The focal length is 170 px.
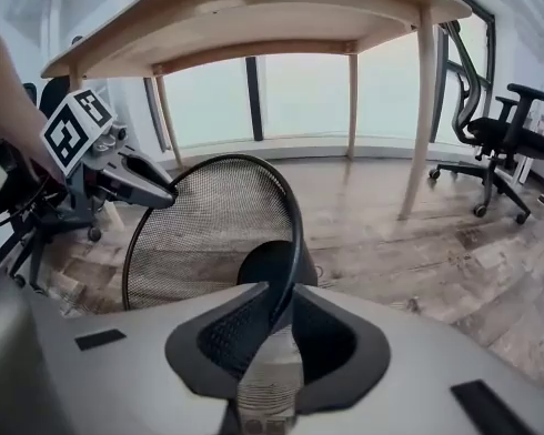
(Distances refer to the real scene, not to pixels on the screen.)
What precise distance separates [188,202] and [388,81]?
166.5cm

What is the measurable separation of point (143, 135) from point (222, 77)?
31.17 inches

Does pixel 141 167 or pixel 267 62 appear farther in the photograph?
pixel 267 62

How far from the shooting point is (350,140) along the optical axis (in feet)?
3.168

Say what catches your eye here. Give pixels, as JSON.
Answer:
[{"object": "light wooden table", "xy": [259, 4]}, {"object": "mesh", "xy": [204, 224]}]

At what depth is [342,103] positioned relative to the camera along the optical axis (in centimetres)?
110.4

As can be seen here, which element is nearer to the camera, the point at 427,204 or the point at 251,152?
the point at 427,204

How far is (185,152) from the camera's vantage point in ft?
4.011

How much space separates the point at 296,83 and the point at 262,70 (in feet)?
0.914

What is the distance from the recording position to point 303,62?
928 mm

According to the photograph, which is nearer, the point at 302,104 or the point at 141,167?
the point at 141,167

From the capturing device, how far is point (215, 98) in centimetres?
112.5

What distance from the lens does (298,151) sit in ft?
3.505

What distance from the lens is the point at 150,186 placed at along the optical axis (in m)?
0.197

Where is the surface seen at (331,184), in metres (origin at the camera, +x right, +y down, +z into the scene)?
(0.287, -0.158, 0.771)

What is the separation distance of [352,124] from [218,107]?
1.035m

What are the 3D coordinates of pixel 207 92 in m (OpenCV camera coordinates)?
(-0.532, -0.976, 1.093)

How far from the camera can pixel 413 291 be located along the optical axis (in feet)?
1.083
